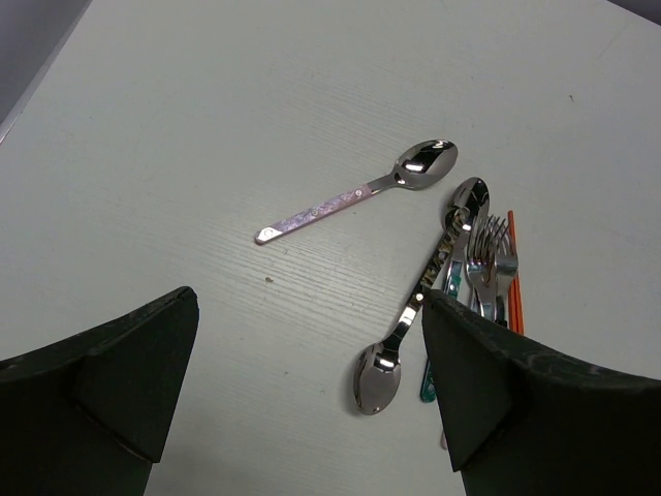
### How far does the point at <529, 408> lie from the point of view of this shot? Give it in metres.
0.071 m

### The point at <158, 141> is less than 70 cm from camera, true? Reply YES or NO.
YES

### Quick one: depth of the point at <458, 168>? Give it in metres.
0.412 m

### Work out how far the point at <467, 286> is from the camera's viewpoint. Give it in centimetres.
38.3 cm

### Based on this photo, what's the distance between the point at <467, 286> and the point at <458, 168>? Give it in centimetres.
12.1 cm

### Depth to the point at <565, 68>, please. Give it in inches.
18.5 in

